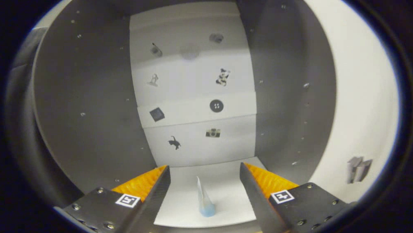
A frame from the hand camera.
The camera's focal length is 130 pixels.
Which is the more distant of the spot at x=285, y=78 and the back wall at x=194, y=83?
back wall at x=194, y=83

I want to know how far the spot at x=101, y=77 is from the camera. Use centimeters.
20.6

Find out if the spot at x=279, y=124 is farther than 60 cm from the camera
no

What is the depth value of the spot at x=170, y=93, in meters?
0.360

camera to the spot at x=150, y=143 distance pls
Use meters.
0.393

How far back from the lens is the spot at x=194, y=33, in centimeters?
31.8

